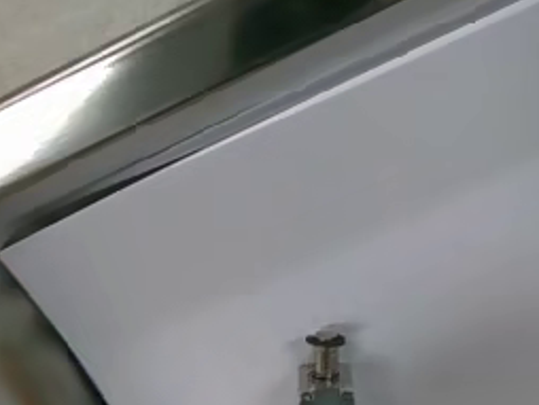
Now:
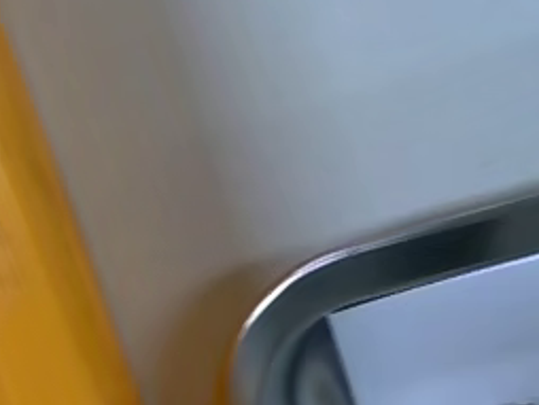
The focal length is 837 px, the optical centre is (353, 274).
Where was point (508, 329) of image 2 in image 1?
[270, 227]
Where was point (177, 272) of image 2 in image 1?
out of view
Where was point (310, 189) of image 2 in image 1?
out of view
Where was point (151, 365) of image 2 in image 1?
out of view
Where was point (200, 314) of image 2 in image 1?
out of view
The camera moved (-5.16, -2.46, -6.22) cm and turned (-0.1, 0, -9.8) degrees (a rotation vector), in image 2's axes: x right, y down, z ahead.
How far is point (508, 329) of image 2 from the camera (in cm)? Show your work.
Same point in image 1: (270, 227)
Lens distortion: small
With the camera's turn undone = (270, 227) rotated by (0.1, 0, 9.8) degrees = (279, 212)
Disparity in x = 279 − 508 = -229 px
Pixels from centre = 279 − 353 = -74 px
Depth = (focal length × move right − pixels from centre × move ahead) / disparity = (837 × (-5.16) − (-74) × (-6.22)) / (-229) = (-4318.92 − 460.28) / (-229) = -4779.2 / (-229) = 20.9 cm
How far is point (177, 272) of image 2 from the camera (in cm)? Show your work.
Same point in image 1: out of view, so can't triangulate
Depth by eye ≈ 20.7 cm
